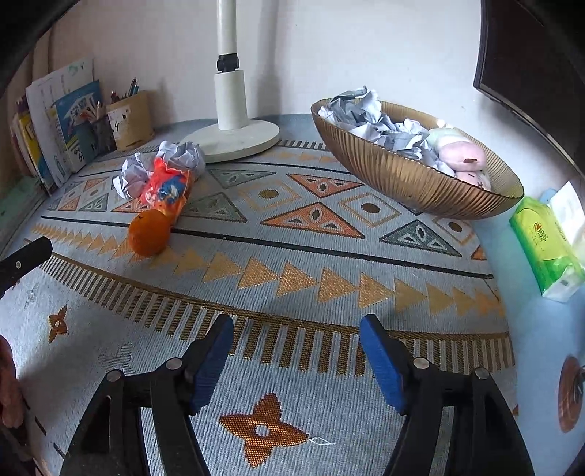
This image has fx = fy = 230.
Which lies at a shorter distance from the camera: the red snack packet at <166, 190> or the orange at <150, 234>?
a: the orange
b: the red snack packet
a
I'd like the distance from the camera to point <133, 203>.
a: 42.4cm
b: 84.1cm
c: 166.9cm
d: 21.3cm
d
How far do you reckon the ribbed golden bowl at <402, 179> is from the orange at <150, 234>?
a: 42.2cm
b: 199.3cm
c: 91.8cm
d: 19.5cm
d
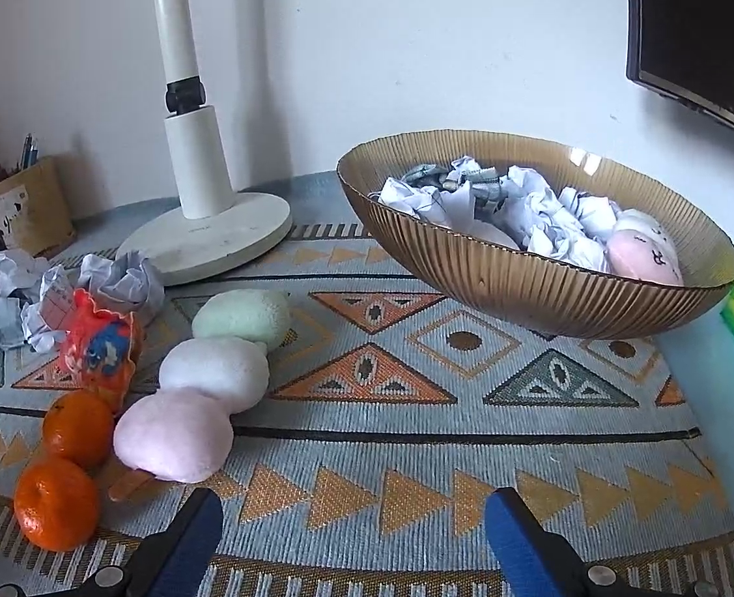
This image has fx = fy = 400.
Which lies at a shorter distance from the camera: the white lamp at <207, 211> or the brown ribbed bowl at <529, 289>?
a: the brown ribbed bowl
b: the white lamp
a
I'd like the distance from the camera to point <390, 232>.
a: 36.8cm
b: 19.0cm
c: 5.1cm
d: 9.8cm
b
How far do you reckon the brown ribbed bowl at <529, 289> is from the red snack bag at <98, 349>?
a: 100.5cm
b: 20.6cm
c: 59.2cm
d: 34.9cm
b
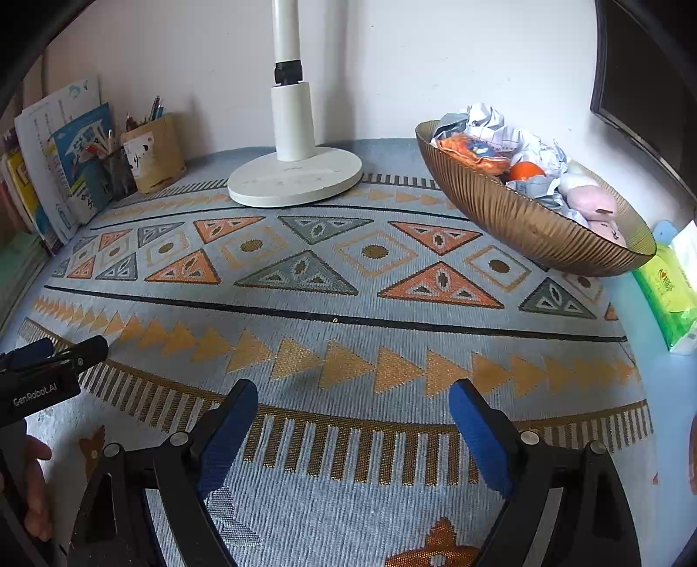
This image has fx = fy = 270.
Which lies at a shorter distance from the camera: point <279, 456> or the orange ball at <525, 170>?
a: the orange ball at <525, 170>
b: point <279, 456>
b
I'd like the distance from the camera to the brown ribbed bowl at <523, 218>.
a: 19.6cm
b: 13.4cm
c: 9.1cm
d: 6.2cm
b
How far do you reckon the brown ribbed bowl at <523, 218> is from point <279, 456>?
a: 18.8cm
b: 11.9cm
a
